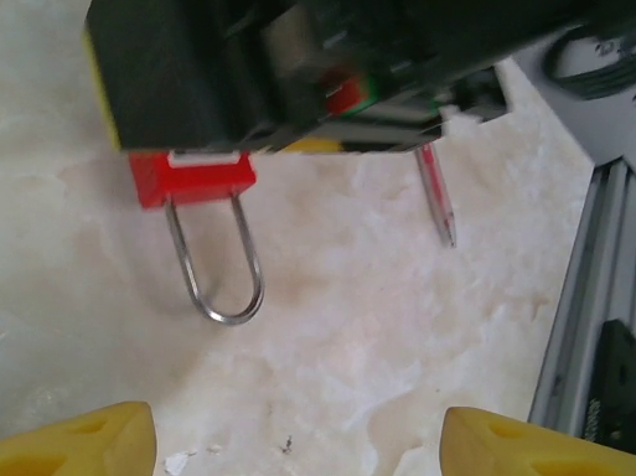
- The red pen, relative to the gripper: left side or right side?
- Right, that's it.
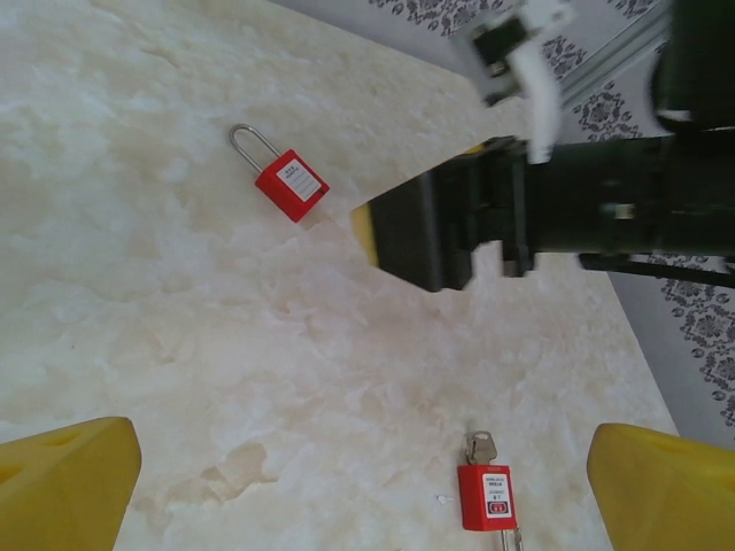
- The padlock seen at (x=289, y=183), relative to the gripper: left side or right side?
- Left, that's it.
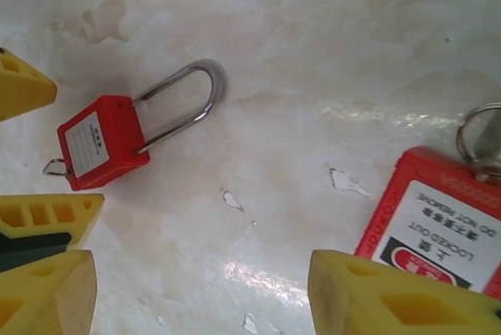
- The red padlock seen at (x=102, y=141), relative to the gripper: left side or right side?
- Left, that's it.
